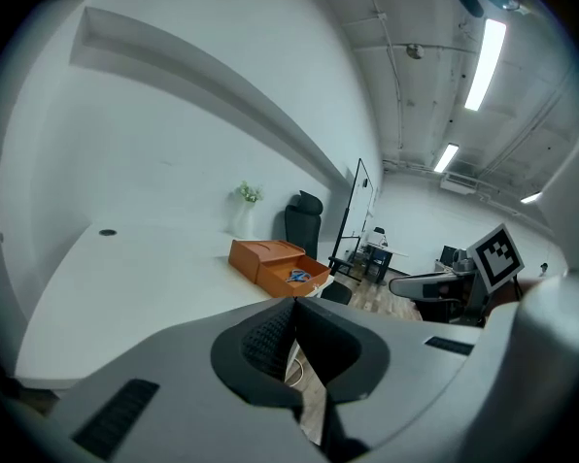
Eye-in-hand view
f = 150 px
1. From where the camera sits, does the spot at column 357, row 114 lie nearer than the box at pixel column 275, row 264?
nope
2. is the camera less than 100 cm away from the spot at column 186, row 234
yep
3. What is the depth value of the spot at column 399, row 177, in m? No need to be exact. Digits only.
4.18
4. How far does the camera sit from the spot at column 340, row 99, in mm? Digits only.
1089
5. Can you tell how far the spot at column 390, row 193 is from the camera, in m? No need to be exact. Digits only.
4.38
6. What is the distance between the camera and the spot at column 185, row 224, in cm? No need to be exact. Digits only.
64
